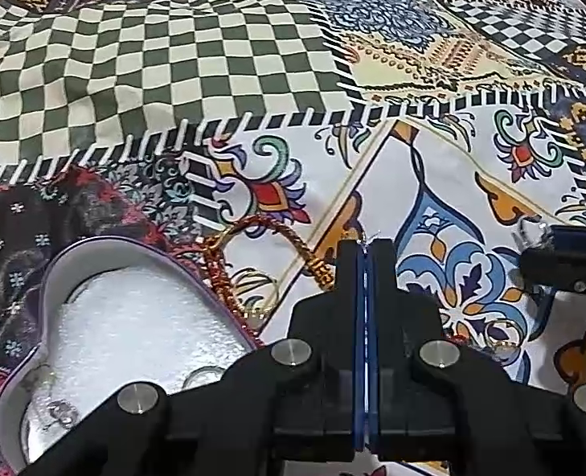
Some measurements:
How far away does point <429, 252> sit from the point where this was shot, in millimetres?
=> 219 mm
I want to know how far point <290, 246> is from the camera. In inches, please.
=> 8.5 in
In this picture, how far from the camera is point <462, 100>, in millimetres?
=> 246 mm
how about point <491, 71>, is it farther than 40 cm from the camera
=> No
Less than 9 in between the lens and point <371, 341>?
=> Yes
